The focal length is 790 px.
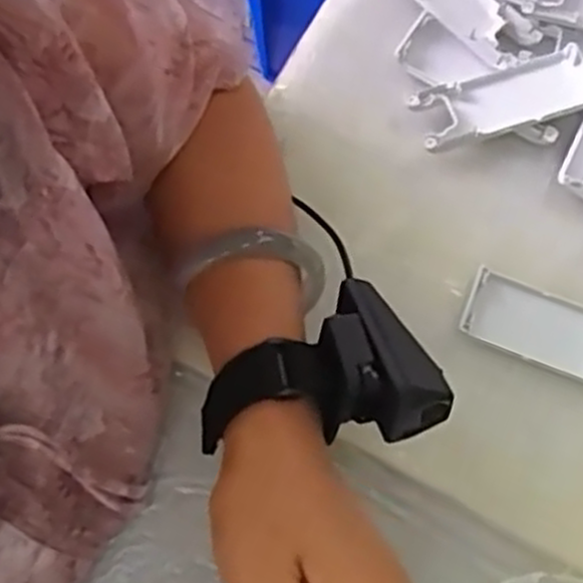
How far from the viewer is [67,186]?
0.934ft

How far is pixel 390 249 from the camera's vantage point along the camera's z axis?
428 mm

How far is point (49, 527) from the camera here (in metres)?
0.33

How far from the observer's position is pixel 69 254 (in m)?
0.30

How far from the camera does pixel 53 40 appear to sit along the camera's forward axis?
0.25 meters

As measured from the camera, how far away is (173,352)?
41.4 cm

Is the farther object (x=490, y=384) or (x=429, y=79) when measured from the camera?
(x=429, y=79)

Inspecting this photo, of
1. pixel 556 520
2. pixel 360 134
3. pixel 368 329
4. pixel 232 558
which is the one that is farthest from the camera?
pixel 360 134

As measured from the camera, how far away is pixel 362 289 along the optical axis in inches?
13.96

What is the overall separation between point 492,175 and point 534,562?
0.21 meters

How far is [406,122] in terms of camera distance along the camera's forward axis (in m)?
0.45

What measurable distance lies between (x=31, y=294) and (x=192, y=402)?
14.1 cm

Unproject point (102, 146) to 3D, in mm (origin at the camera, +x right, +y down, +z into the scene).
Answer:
(-73, -57, 307)

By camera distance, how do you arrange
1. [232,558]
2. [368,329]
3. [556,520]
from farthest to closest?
[556,520] → [368,329] → [232,558]

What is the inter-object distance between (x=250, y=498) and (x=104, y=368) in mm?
92

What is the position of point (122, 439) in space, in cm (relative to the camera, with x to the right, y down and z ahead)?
(-7.6, 6.6, 36.3)

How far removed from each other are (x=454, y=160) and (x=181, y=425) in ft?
0.69

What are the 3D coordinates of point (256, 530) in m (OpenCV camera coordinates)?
(-0.012, 0.083, 0.280)

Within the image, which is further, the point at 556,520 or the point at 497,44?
the point at 497,44

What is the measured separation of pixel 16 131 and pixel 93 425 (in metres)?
0.14

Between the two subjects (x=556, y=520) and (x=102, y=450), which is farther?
(x=556, y=520)

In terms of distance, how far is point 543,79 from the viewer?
43.9 centimetres

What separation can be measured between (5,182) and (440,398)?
0.598 ft
